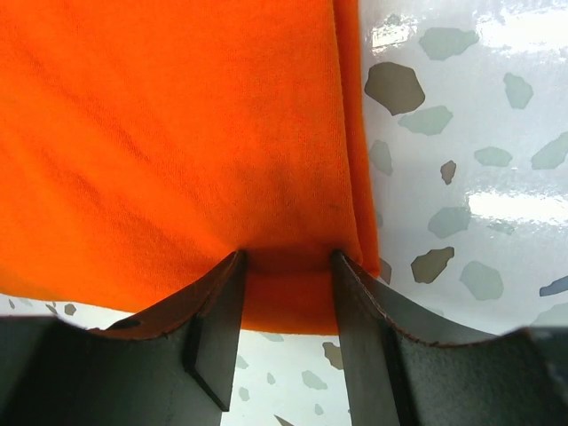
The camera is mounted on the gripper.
Input: Let me know the depth of pixel [330, 303].
Options: 149 mm | 74 mm
Output: 149 mm
Input: Let me know the depth of pixel [319, 362].
Options: 383 mm | 181 mm
Output: 181 mm
Input: Let me know the depth of pixel [94, 256].
Options: 31 mm | 98 mm | 55 mm | 173 mm
Output: 173 mm
Input: Let me know the depth of pixel [445, 36].
Options: 55 mm | 13 mm | 27 mm | 111 mm
Output: 111 mm
Input: Let me know the depth of pixel [37, 348].
Options: 22 mm | 14 mm | 33 mm
Output: 33 mm
Input: Let me know the depth of pixel [164, 81].
Options: 132 mm | 47 mm | 93 mm | 66 mm
Output: 132 mm
Input: Guess how far pixel [173, 410] is from the lens.
Options: 68 mm | 143 mm | 640 mm | 302 mm
Output: 68 mm
Input: Find the real distance, not the image one, between pixel [330, 303] and pixel [37, 348].
Options: 562 mm | 265 mm | 125 mm | 1192 mm
Output: 125 mm
